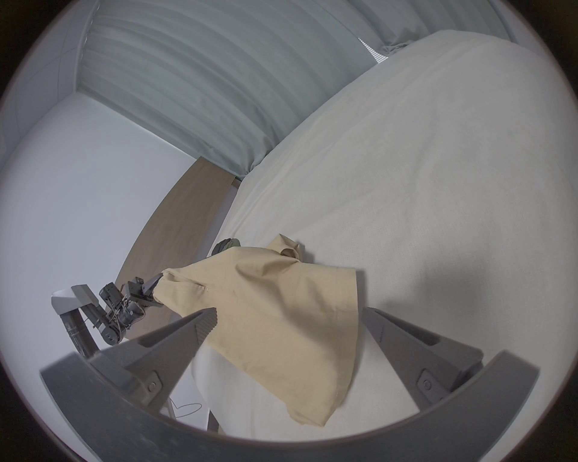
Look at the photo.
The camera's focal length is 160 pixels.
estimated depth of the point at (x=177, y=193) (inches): 40
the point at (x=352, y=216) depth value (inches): 9
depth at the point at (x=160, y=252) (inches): 32
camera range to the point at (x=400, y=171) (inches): 8
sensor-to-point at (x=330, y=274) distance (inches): 6
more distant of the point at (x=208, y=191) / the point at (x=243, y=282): point at (x=208, y=191)
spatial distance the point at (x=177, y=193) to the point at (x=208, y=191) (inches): 10
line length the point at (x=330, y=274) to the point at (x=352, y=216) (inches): 5
